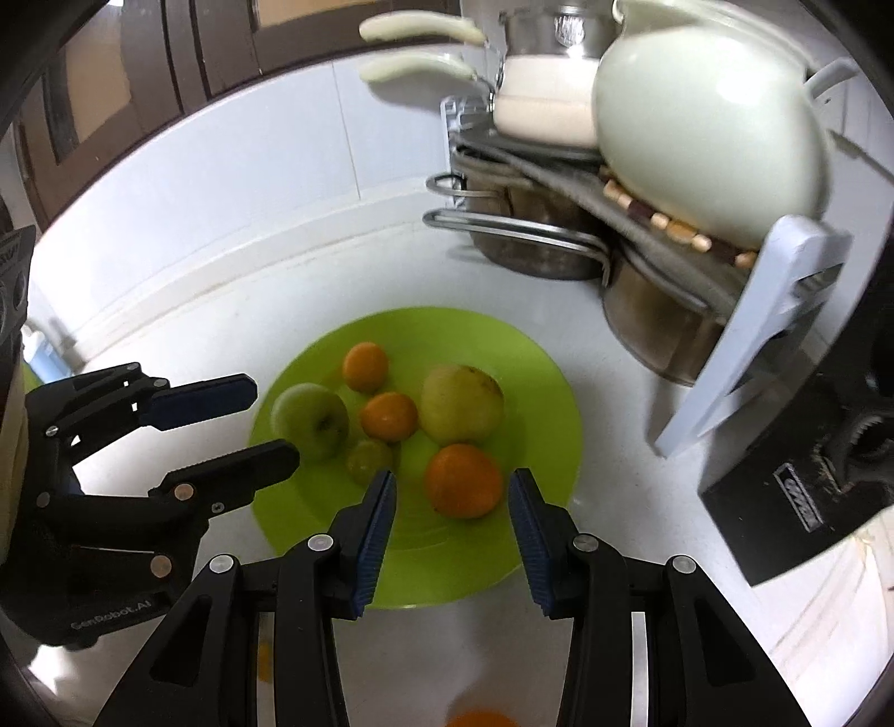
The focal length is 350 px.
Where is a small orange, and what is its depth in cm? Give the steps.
Position in the image: (464, 483)
Edges: (463, 443), (463, 518)
Size in pixels = 518 - 443 = 75 px
Physical size ≈ 3.8 cm
Depth = focal length × physical size / size in pixels = 350 × 3.8 / 75 = 17.7 cm
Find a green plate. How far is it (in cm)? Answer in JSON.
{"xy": [439, 558], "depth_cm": 16.3}
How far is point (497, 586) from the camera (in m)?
0.162
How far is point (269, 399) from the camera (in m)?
0.232
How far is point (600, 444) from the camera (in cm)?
21.0
